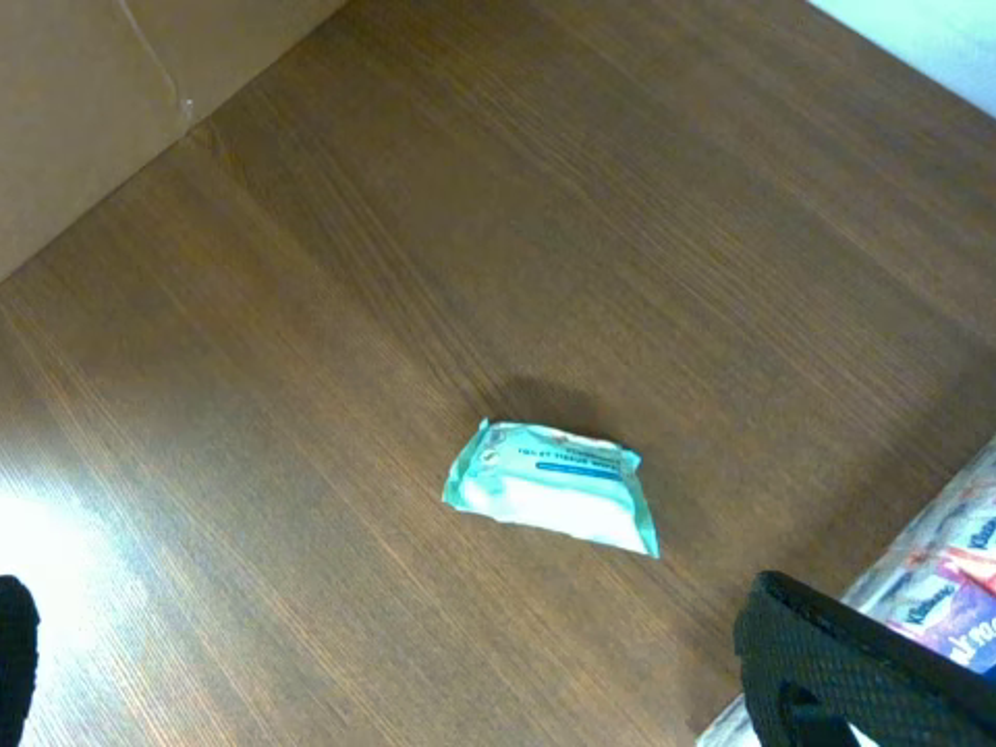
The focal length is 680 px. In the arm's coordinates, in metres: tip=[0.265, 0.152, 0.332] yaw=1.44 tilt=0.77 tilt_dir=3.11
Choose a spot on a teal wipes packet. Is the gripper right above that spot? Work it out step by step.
Teal wipes packet: pixel (546, 478)
Spot straight below the gripper: (459, 596)
Offset right in the image ≈ 0.052 m
Offset up in the image ≈ 0.065 m
Image right, in the arm's axes = (cos(yaw), sin(yaw)) = (cos(1.44), sin(1.44)) = (0.130, 0.991)
Image up, in the arm's axes = (-sin(yaw), cos(yaw)) = (-0.991, 0.130)
Move = offset right × image right + offset up × image up = 0.052 × (0.130, 0.991) + 0.065 × (-0.991, 0.130) = (-0.058, 0.060) m
New position = tip + move = (0.265, 0.152) + (-0.058, 0.060) = (0.207, 0.212) m
Length of the move = √((-0.058)² + 0.060²) = 0.083 m
Lined up (within 0.02 m)? 0.083 ≥ 0.02, so no
